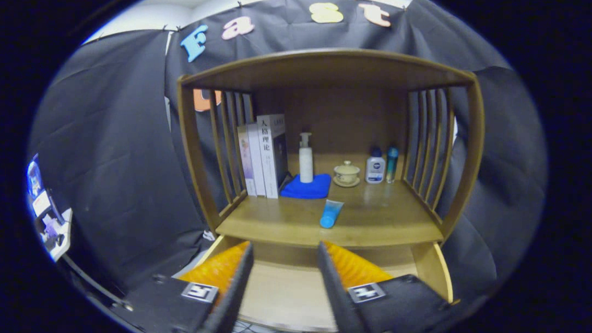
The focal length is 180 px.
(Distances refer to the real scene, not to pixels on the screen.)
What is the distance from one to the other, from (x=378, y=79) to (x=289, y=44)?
2.347 ft

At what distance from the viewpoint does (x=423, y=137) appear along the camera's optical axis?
400 millimetres

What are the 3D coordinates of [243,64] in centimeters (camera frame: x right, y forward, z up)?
(-8.7, 24.4, 20.5)

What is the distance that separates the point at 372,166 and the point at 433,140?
0.780 ft

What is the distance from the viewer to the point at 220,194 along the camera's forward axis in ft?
3.67

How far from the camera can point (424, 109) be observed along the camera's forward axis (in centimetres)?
37.1

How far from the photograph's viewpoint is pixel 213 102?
36.6cm

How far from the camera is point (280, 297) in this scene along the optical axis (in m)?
0.28

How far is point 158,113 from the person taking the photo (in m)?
0.80

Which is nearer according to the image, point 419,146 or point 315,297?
point 315,297

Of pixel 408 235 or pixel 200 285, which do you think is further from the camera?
pixel 408 235

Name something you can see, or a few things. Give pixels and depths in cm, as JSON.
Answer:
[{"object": "blue tube", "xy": [331, 214], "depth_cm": 37.6}, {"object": "saucer", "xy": [347, 185], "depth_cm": 54.1}, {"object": "countertop", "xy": [372, 215], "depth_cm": 38.2}, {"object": "white pump bottle", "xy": [306, 158], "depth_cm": 56.1}, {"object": "top shelf", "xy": [328, 65], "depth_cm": 28.3}, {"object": "blue cloth", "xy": [308, 187], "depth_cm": 53.4}]

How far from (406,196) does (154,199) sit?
50.03 inches

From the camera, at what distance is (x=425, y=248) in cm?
27.5

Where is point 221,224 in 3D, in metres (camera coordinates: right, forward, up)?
(-0.180, 0.377, -0.160)

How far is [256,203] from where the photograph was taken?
18.88 inches

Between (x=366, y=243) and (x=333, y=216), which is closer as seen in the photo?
(x=366, y=243)

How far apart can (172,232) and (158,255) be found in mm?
249
